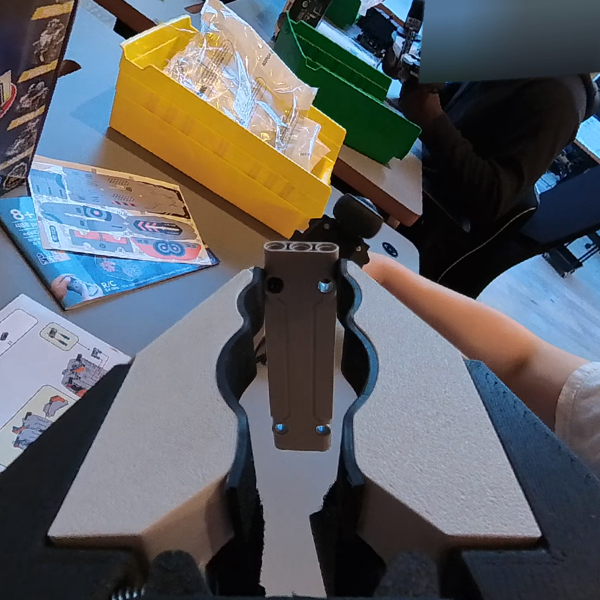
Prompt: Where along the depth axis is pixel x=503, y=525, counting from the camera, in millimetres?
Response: 64

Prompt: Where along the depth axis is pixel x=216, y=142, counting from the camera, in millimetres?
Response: 563

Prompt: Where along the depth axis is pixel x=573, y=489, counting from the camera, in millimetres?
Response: 68

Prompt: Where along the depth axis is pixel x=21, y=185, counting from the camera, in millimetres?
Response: 442

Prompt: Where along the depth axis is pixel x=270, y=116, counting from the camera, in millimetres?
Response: 644

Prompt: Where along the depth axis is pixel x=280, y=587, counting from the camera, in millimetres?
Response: 337

